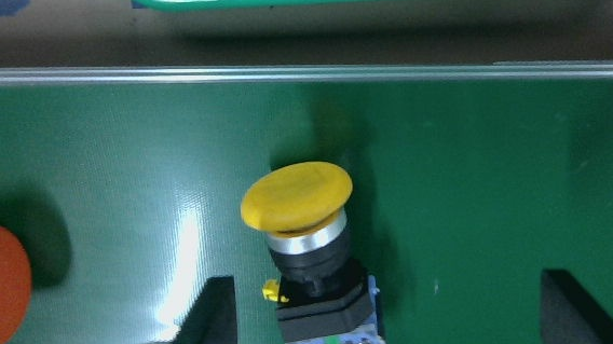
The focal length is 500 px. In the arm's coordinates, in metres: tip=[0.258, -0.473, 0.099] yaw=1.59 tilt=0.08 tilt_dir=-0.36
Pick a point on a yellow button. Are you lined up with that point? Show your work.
Yellow button: pixel (298, 195)
Where the gripper would land: (381, 237)
Offset right in the image ≈ -0.029 m
Offset up in the image ≈ 0.025 m
Image right, in the arm's axes = (cos(yaw), sin(yaw)) = (cos(1.59), sin(1.59)) = (-0.019, 1.000)
Image up, in the arm's axes = (-sin(yaw), cos(yaw)) = (-1.000, -0.019)
Move = offset right × image right + offset up × image up = -0.029 × (-0.019, 1.000) + 0.025 × (-1.000, -0.019) = (-0.024, -0.029) m
Target = tip + move = (0.258, -0.473) + (-0.024, -0.029) = (0.234, -0.502) m
Distance to move = √((-0.024)² + (-0.029)²) = 0.038 m
Lined up (within 0.02 m)? 0.038 ≥ 0.02, so no
